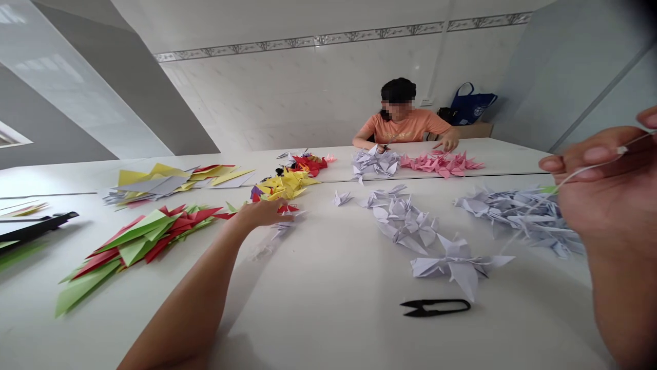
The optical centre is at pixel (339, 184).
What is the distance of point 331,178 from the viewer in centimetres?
69.7

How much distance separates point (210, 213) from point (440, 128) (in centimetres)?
134.6

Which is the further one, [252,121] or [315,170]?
[252,121]

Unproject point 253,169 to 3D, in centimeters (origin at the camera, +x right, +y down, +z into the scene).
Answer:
(-44.7, -10.7, 84.7)

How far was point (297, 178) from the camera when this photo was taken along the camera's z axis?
652 millimetres

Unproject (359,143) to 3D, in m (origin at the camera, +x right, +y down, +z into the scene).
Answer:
(0.138, -0.386, 1.124)

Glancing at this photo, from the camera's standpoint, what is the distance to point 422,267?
29.6 centimetres

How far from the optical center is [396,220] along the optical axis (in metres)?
0.429

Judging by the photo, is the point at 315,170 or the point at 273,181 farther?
the point at 315,170

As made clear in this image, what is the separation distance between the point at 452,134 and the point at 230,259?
112.2 centimetres

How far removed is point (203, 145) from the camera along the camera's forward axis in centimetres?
167.2

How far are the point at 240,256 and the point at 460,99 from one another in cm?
236.9

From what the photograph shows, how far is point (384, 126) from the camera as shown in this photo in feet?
3.821

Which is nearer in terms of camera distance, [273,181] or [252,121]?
[273,181]

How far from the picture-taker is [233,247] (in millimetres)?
257

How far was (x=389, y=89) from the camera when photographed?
952 millimetres

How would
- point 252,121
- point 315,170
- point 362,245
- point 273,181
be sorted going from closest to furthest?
point 362,245 < point 273,181 < point 315,170 < point 252,121

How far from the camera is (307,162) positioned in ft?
2.473

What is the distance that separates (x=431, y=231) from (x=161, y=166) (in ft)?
4.109

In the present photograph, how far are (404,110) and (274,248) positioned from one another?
1.131 meters

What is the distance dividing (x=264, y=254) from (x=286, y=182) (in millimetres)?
348

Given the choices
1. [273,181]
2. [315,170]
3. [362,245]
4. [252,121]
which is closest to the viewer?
[362,245]

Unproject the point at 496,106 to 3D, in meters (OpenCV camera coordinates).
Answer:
(1.509, -0.999, 1.555)
